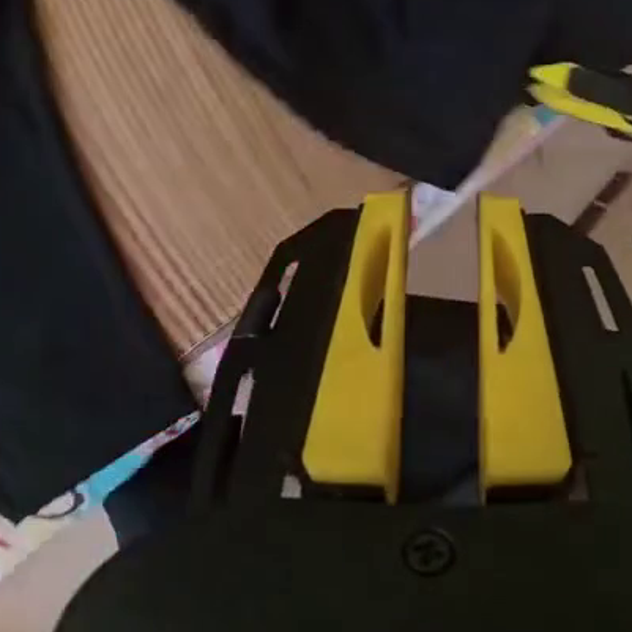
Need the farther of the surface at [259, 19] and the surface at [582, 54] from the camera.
the surface at [582, 54]
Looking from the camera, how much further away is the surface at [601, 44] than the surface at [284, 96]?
7.9 centimetres
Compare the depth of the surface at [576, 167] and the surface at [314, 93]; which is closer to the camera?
the surface at [314, 93]
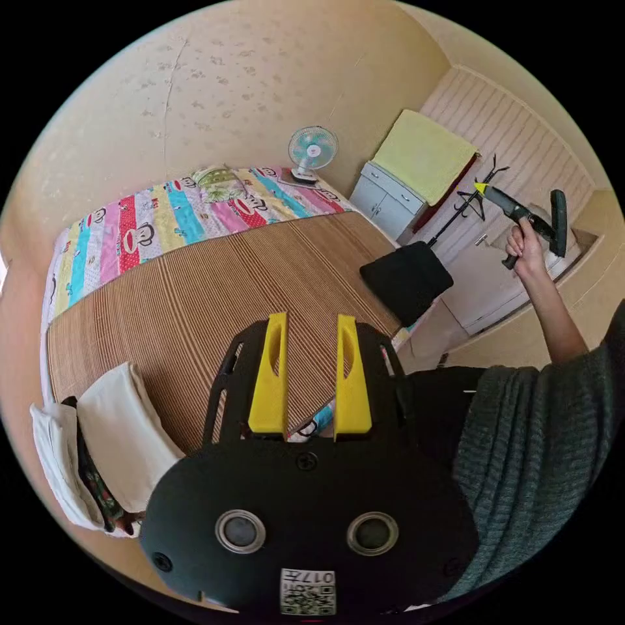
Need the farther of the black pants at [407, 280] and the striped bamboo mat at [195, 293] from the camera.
the black pants
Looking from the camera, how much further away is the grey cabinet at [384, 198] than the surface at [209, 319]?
154.1 centimetres
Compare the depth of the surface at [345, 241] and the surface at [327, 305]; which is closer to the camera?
the surface at [327, 305]
